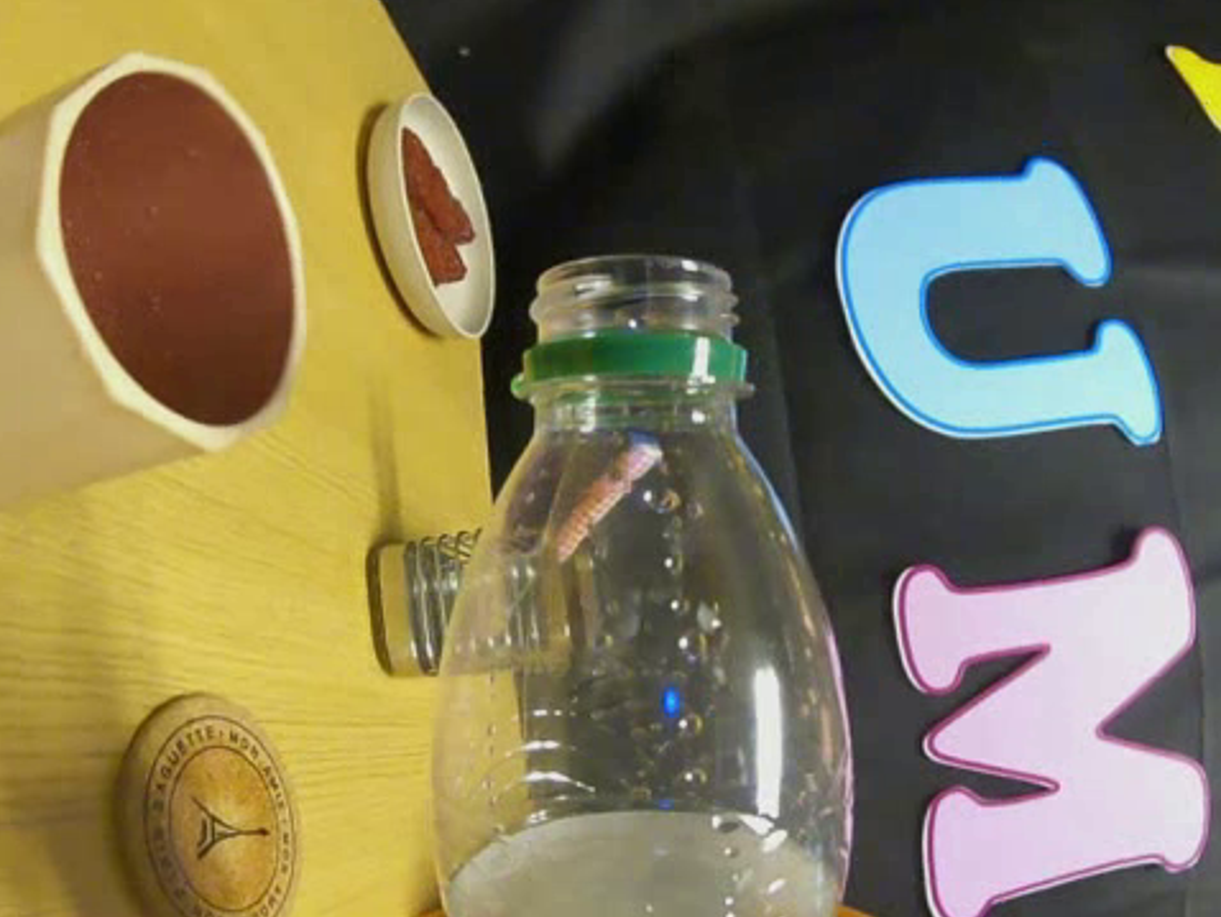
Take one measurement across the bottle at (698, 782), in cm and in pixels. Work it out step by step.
Real size ≈ 5.6 cm
Edge pixels: (435, 795), (851, 776)
Size in the image = sqrt((851 - 435)^2 + (795 - 776)^2) = 416 px
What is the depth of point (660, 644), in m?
0.10
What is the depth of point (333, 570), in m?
0.38
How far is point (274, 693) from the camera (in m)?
0.31
